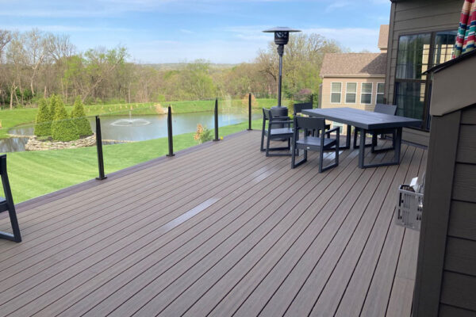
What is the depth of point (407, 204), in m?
2.062
